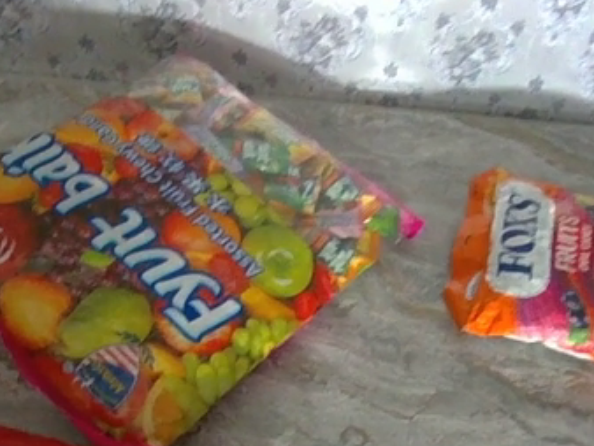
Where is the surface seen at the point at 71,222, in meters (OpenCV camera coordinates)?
(-0.115, 0.000, 0.346)

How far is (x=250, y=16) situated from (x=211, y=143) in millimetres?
141

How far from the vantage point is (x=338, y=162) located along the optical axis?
0.432 metres

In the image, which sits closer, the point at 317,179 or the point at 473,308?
the point at 473,308

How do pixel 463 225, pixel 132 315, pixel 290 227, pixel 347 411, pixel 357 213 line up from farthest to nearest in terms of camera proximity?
pixel 463 225
pixel 357 213
pixel 290 227
pixel 347 411
pixel 132 315

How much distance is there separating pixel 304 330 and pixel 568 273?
6.07 inches

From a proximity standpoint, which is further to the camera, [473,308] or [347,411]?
[473,308]

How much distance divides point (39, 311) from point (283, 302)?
12.0 centimetres

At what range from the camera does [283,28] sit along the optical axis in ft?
1.660

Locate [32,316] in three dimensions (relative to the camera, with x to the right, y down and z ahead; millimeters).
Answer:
(-125, 44, 321)

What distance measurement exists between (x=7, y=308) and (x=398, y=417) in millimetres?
202

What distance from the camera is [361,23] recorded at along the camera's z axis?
0.502 m

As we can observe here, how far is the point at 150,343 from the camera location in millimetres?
318

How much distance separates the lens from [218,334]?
1.091ft

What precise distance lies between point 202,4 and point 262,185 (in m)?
0.171

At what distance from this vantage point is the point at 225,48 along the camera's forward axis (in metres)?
0.517

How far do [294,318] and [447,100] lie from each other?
270 mm

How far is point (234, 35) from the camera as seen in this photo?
0.510 m

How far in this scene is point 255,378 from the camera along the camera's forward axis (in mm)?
360

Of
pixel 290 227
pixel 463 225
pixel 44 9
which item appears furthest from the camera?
pixel 44 9

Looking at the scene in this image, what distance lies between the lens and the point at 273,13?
0.496m

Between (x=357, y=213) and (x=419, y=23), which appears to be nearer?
(x=357, y=213)

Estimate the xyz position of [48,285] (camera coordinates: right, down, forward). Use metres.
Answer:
(-0.120, 0.030, 0.328)
